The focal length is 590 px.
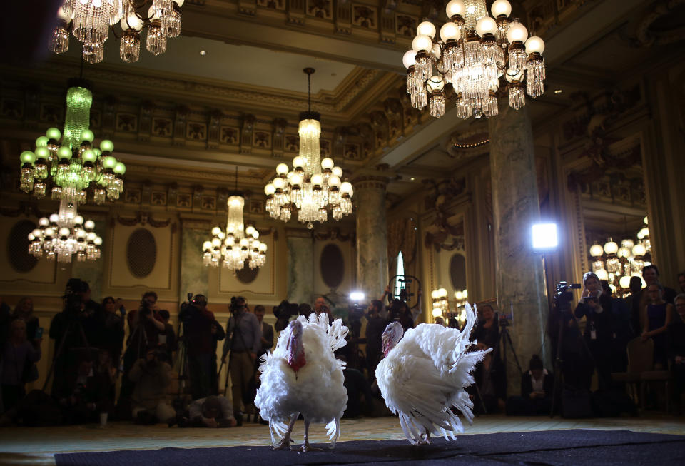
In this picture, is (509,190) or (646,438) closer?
(646,438)

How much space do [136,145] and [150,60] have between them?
164 centimetres

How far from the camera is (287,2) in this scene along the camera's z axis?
7.61 meters

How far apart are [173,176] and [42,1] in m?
14.3

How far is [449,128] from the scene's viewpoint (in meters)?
10.4

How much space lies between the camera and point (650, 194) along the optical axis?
27.8 ft

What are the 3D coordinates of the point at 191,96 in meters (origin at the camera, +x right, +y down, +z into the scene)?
(-2.76, -2.50, 10.82)

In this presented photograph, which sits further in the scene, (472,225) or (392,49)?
(472,225)

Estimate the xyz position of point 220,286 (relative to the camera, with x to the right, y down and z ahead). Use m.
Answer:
(-3.11, 1.36, 15.03)

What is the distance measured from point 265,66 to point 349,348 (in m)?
5.08

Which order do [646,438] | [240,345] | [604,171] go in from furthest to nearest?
1. [604,171]
2. [240,345]
3. [646,438]

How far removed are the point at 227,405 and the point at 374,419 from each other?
6.22ft

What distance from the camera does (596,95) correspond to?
9.28 meters

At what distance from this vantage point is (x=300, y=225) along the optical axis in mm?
16172

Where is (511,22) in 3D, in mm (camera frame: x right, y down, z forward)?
(1563, -1941, 5449)

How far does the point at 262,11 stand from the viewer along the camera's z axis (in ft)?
24.6

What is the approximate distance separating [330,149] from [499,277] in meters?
4.85

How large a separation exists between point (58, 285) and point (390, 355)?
11918mm

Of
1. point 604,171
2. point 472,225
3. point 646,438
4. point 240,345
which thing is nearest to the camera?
point 646,438

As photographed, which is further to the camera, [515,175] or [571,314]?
[515,175]

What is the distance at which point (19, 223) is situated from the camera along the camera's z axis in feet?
44.7

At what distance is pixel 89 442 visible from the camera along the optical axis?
480 cm

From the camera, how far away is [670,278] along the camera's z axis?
26.5ft
